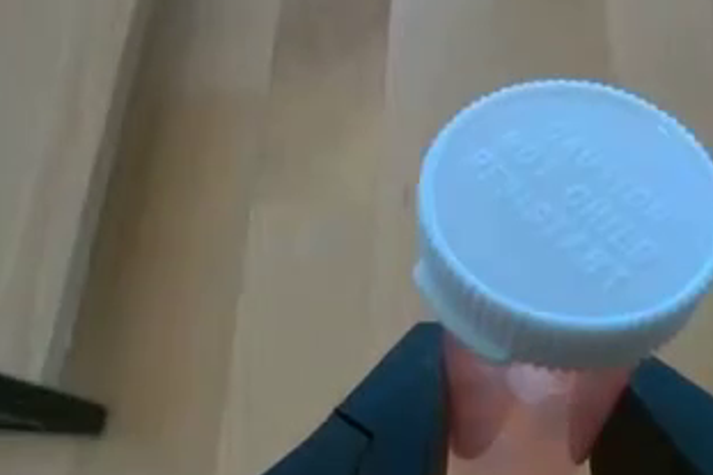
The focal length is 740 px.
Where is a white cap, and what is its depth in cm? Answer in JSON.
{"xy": [576, 209], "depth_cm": 6.9}
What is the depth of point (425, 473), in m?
0.07
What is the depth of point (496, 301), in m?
0.07
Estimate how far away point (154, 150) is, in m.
0.29
